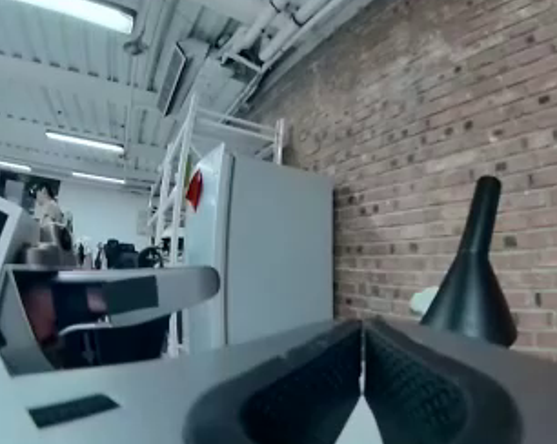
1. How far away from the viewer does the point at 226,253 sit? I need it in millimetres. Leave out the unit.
1003
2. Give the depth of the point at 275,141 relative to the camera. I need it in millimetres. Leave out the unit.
1763
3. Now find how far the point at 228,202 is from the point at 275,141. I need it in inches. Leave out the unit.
35
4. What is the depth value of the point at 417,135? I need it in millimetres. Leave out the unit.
923
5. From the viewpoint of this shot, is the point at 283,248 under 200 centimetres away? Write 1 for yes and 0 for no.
1
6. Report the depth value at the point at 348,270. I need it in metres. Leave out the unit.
1.24
